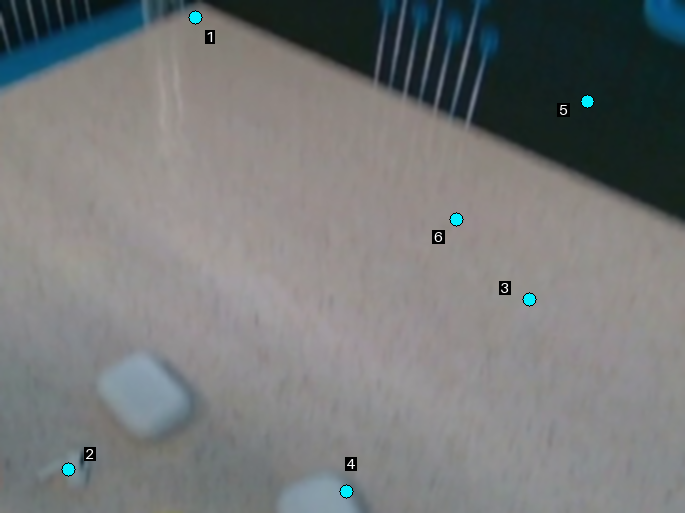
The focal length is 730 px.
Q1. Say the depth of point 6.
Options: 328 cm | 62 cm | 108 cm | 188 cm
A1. 62 cm

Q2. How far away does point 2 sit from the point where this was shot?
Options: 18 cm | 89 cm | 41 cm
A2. 41 cm

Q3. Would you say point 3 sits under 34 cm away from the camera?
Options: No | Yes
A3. No

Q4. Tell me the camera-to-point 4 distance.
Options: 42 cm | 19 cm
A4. 42 cm

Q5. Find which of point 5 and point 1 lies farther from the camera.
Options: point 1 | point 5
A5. point 1

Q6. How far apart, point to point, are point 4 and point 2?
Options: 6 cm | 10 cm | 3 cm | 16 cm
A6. 16 cm

